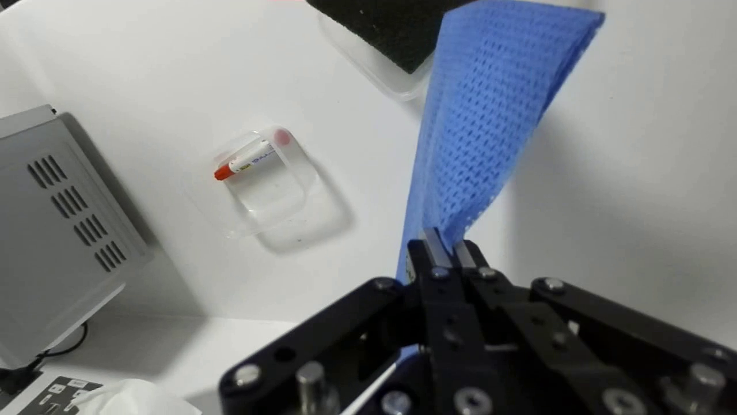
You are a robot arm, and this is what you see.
The z-distance from the camera to the red-capped marker at (248, 162) is fifty-three centimetres.
The z-distance from the camera to the point at (307, 60) is forty-five centimetres.
The z-distance from the camera to the point at (379, 40) is thirty-eight centimetres.
The z-distance from the camera to the point at (180, 238) is seventy centimetres.
